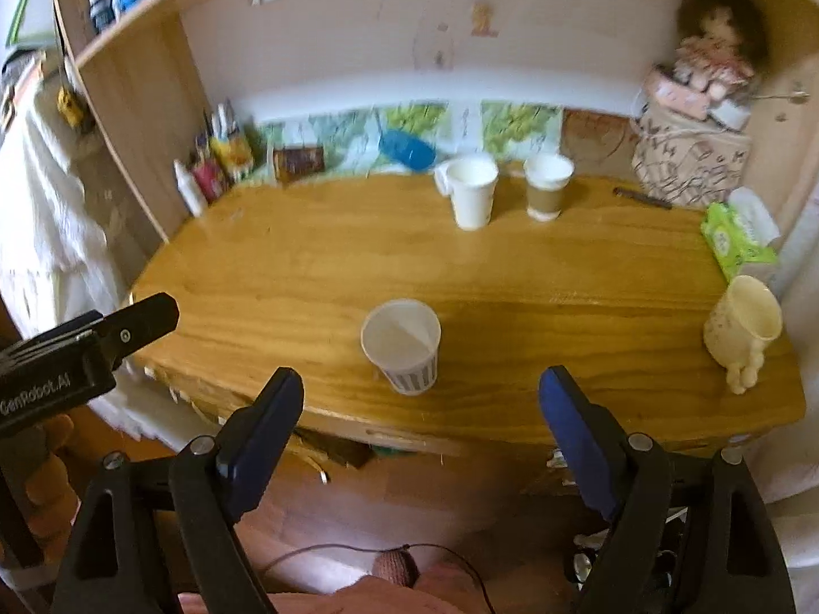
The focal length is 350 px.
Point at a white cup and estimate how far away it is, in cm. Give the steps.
Position in the image: (466, 181)
Endpoints: (460, 157), (484, 225)
Span in pixels = sqrt((484 - 460)^2 + (225 - 157)^2) = 72 px
Real span ≈ 10.5 cm
Depth = focal length * real span / span in pixels = 350 * 10.5 / 72 = 51.0 cm
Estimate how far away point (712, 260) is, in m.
0.407
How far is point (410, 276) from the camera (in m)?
0.461
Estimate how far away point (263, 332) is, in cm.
42.8
